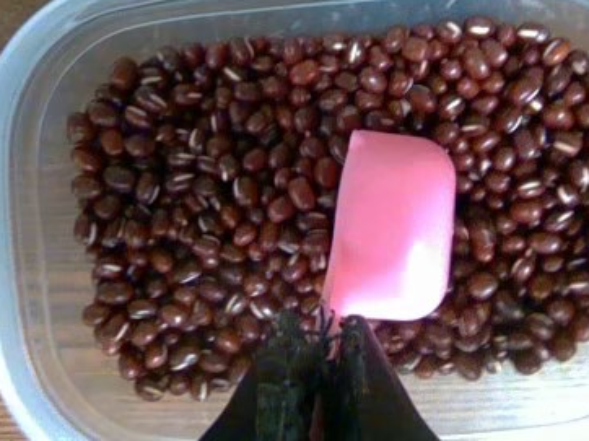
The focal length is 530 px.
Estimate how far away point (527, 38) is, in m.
0.132
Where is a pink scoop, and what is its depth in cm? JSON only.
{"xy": [394, 213], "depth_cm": 10.7}
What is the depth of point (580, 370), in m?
0.176
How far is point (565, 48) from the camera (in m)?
0.131
